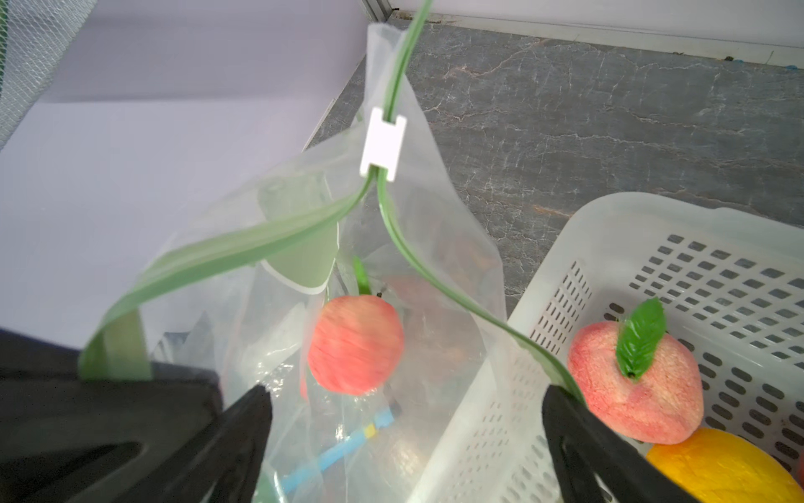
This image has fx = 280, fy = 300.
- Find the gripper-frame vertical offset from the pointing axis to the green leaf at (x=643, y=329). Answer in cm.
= down by 3.7
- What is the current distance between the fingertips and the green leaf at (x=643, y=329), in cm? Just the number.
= 17.3
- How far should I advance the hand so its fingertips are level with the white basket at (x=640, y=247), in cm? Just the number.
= 11.0
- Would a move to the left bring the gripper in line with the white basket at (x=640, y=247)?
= nope
